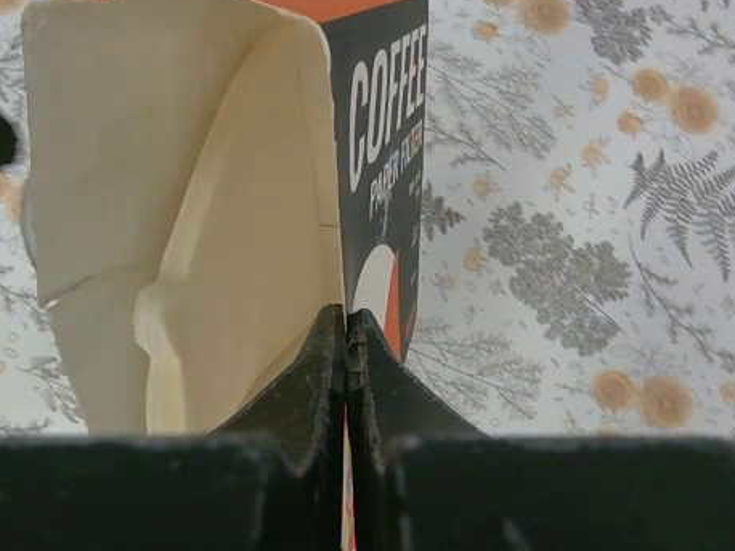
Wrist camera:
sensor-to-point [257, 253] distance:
6 inches
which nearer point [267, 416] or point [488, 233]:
point [267, 416]
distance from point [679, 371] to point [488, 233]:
7 inches
